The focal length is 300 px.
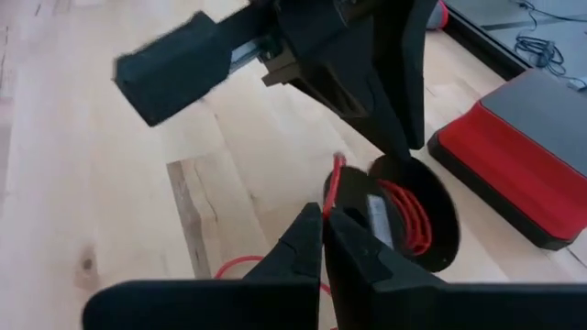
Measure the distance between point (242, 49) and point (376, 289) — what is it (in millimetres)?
92

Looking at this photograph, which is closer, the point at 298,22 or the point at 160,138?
the point at 298,22

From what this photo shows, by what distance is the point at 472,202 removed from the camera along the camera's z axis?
0.218 metres

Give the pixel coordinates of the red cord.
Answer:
(335, 176)

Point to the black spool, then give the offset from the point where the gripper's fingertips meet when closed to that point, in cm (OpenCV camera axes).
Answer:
(438, 215), offset (6.2, 0.7, 4.0)

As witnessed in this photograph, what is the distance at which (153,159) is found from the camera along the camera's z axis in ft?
0.668

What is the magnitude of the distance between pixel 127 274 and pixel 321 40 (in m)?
0.152

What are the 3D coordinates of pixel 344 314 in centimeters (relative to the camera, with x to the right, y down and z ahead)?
(1.3, 3.9, 7.7)

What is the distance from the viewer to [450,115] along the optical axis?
276 millimetres

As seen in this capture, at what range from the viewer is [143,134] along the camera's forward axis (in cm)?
21.6

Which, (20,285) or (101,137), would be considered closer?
(20,285)

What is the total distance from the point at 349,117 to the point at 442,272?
11.6cm

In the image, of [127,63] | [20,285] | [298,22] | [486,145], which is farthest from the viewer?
[486,145]

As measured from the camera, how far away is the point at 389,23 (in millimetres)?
126

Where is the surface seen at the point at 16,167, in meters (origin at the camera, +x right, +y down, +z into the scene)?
(-0.178, 0.001, 0.187)

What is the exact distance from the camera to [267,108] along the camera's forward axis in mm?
249

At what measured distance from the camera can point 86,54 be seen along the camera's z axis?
0.260 m

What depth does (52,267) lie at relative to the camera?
0.155 meters

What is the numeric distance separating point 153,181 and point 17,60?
0.176 meters
